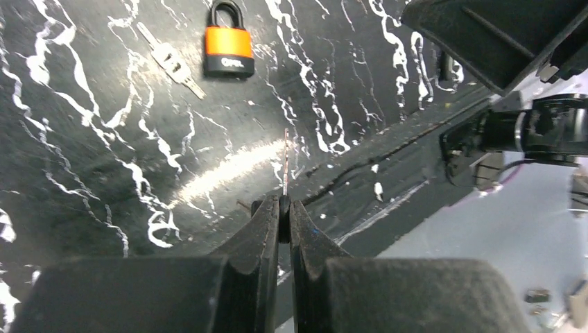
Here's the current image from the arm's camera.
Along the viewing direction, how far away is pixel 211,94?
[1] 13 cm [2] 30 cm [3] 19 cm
2

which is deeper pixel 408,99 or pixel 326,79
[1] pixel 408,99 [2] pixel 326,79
1

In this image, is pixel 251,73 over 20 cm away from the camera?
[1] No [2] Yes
2

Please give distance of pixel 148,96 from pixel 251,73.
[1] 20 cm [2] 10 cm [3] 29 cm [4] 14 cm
2

